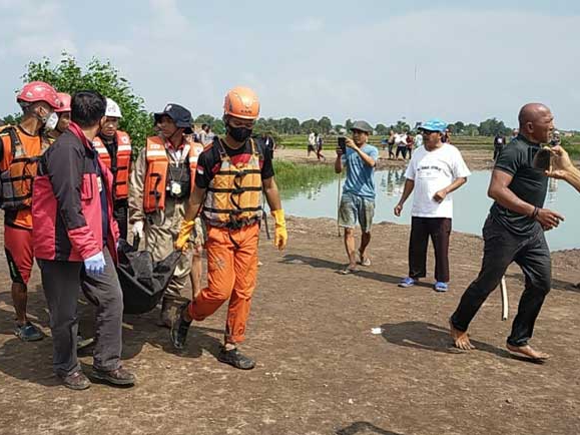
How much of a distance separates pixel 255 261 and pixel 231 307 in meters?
0.40

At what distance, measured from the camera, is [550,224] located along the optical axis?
15.1 ft

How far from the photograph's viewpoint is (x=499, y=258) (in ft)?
16.4

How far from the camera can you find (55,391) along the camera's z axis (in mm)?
4137

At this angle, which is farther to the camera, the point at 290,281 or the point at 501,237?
the point at 290,281

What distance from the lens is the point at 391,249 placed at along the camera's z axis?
33.8ft

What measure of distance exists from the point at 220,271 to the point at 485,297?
223 cm

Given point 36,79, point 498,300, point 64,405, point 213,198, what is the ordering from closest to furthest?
1. point 64,405
2. point 213,198
3. point 498,300
4. point 36,79

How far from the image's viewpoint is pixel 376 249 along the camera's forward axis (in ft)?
33.6

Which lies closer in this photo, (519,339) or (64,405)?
(64,405)

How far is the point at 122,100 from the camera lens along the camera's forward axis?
13.1 metres

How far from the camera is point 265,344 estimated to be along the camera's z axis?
5.34 metres

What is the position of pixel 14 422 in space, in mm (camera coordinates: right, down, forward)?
(-1654, 1230, 3699)

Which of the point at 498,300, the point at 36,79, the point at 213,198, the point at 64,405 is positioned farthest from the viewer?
the point at 36,79

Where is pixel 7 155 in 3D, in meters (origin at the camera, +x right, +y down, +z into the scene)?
(-2.19, -0.48, 4.77)

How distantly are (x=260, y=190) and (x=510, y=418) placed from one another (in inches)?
93.8

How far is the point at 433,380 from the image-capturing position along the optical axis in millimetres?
4674

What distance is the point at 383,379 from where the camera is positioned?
183 inches

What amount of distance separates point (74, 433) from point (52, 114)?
2522 mm

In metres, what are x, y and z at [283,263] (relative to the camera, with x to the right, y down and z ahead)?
(-0.09, 0.66, 8.91)

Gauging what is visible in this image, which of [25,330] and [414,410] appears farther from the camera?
[25,330]

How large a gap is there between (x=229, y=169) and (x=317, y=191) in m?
19.2

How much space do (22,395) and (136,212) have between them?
2.03 meters
